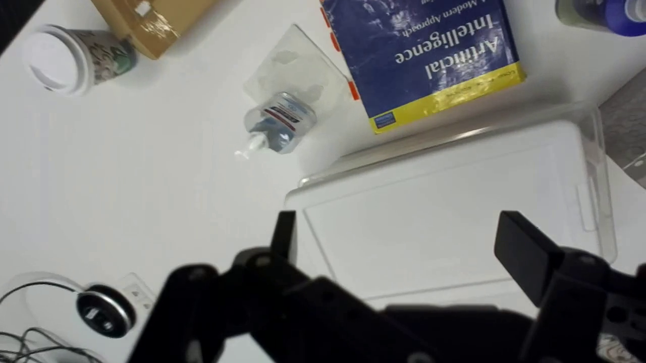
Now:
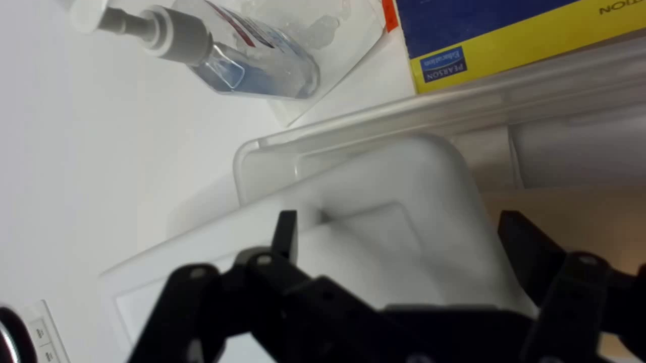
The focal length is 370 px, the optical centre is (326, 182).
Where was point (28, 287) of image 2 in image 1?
[117, 266]
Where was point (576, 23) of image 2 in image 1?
[438, 103]
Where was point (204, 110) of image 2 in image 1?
[242, 139]
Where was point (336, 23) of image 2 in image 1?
[321, 88]
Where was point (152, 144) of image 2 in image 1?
[206, 162]
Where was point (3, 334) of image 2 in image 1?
[109, 300]
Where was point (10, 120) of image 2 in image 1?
[74, 157]
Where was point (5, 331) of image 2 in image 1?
[110, 298]
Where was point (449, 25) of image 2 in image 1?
[385, 103]
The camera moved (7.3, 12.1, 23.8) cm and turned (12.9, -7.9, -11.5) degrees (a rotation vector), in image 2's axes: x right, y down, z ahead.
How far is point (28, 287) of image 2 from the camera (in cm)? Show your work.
Same point in image 1: (117, 266)
Lens distortion: small
With the camera's turn undone = (117, 266) rotated by (-12.9, 7.9, 11.5) degrees = (148, 310)
Shift in x = 148 - 28 = 120 px
Pixels from centre = 148 - 326 = -178 px
Depth = (focal length * move right - pixels from centre * move ahead) / shift = (370 * 7.3 - (-178) * 23.8) / 120 = (2701 - (-4236.4)) / 120 = 6937.4 / 120 = 57.8 cm
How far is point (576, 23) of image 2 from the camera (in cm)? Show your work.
Same point in image 1: (438, 103)
Lens distortion: small
With the camera's turn undone = (438, 103) rotated by (-12.9, 7.9, 11.5) degrees = (500, 215)
Shift in y = 215 - 23 = 192 px
Pixels from centre = 215 - 182 = 33 px
Depth = (focal length * move down - pixels from centre * move ahead) / shift = (370 * 12.1 - 33 * 23.8) / 192 = (4477 - 785.4) / 192 = 3691.6 / 192 = 19.2 cm
